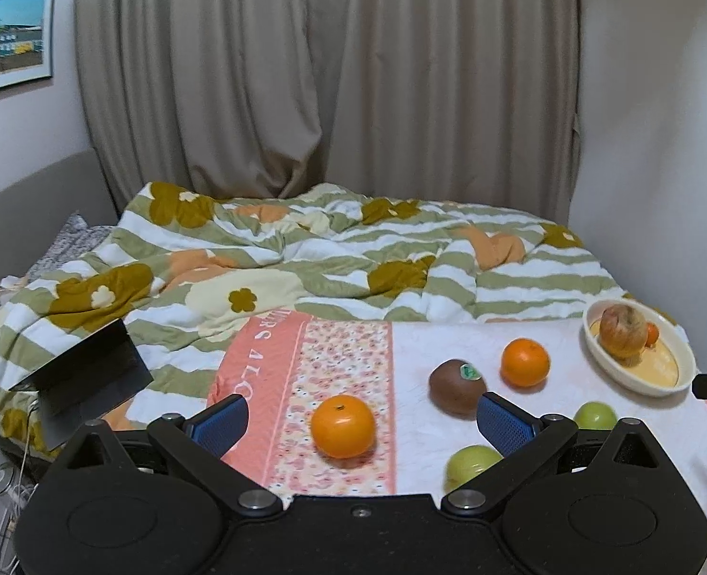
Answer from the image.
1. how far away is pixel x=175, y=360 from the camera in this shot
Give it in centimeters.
67cm
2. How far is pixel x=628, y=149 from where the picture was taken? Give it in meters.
0.91m
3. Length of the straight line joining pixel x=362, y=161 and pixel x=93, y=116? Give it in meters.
1.27m
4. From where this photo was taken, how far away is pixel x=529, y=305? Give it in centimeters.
80cm
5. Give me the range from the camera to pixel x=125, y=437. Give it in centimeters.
8cm
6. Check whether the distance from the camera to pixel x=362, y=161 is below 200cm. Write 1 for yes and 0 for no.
1
